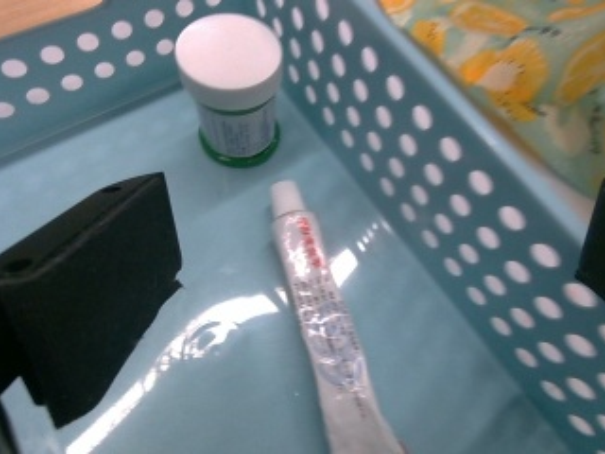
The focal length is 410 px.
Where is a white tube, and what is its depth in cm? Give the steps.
Pixel: (358, 430)
Edge pixels: (301, 332), (349, 314)
Size in the image = sqrt((349 - 301)^2 + (332 - 314)^2) = 51 px
Physical size: about 1.9 cm
Depth = focal length * physical size / size in the image = 410 * 1.9 / 51 = 15.3 cm
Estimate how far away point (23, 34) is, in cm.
16.0
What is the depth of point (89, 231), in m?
0.063
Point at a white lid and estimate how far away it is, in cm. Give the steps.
Pixel: (227, 44)
Edge pixels: (176, 61), (280, 61)
Size in the image = 280 - 176 = 104 px
Physical size: about 3.8 cm
Depth = focal length * physical size / size in the image = 410 * 3.8 / 104 = 15.0 cm
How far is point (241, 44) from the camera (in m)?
0.159
